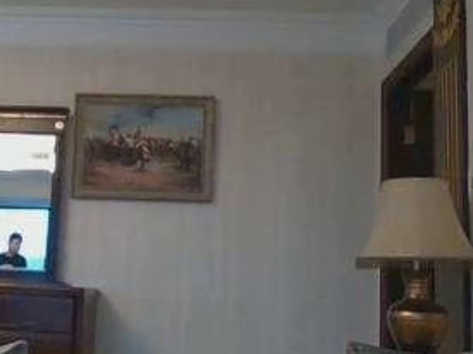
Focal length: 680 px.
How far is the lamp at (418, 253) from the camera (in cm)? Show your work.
Real span: about 58.7 cm
Edge pixels: (391, 338), (443, 180)
Apparent span = sqrt((443 - 391)^2 + (338 - 180)^2) = 166 px
Depth = focal length * real span / apparent span = 680 * 58.7 / 166 = 240.5 cm
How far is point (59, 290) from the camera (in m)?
3.24
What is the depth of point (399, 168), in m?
3.57
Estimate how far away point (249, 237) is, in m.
3.71
